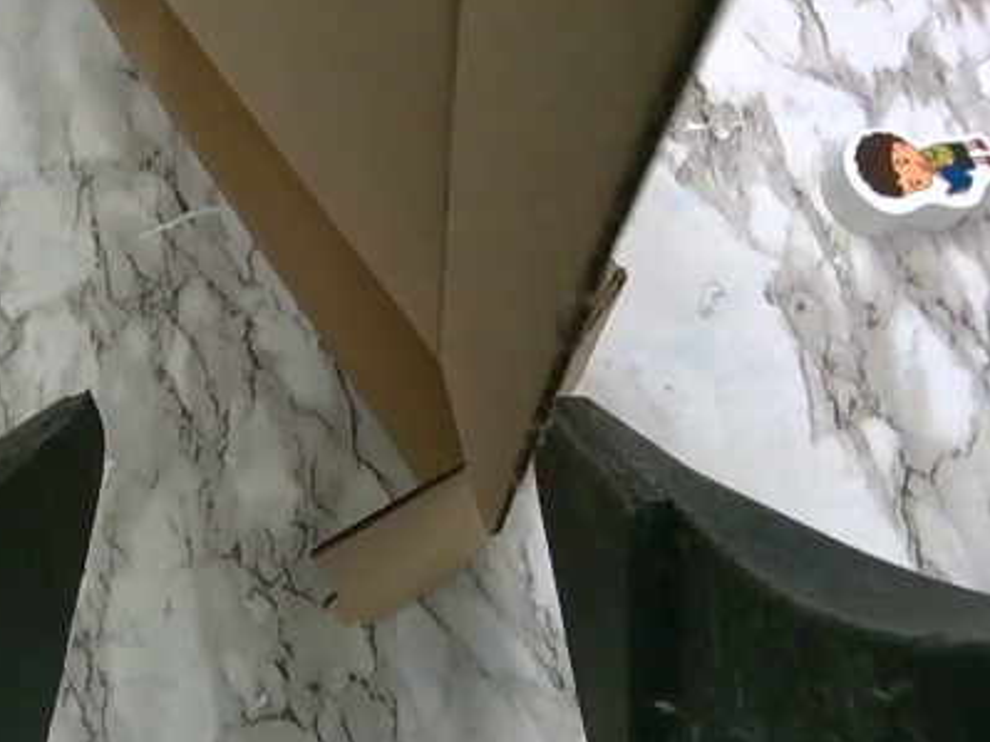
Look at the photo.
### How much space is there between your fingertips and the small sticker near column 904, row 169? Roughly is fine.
Approx. 230 mm.

